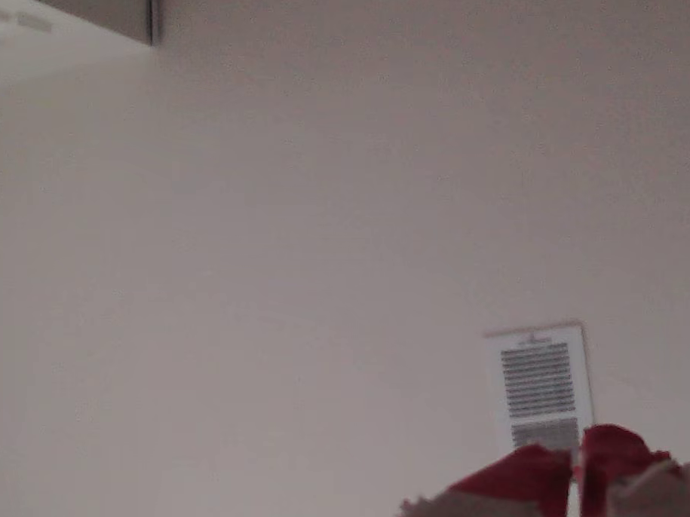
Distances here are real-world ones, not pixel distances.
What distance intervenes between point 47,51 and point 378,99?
0.441 metres

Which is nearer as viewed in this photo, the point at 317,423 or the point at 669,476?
the point at 669,476

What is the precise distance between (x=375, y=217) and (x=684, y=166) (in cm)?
36.1

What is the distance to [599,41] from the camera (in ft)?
3.316

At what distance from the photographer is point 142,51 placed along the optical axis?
1147mm

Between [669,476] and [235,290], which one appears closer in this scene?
[669,476]

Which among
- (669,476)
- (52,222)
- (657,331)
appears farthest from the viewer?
(52,222)

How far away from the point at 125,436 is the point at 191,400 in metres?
0.120

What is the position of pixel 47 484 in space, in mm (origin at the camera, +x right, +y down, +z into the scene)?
(-446, 323, 1240)

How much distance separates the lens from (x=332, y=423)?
1123 millimetres

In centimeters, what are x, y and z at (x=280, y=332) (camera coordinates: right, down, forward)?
(-8.0, 9.0, 113.2)

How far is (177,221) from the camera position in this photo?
45.51 inches

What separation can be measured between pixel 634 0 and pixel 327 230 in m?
0.450

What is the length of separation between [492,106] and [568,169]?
4.45 inches

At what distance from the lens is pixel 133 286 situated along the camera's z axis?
1180 millimetres

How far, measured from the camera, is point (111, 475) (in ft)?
3.965

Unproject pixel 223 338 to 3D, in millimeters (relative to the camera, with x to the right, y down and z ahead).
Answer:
(-154, 99, 1152)

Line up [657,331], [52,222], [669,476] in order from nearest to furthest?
[669,476]
[657,331]
[52,222]

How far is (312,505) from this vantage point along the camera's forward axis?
3.725ft

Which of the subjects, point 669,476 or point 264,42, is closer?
point 669,476

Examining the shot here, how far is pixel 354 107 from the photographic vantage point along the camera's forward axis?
108.8 cm

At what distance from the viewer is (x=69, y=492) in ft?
4.033

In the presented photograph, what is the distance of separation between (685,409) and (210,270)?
59.9 centimetres
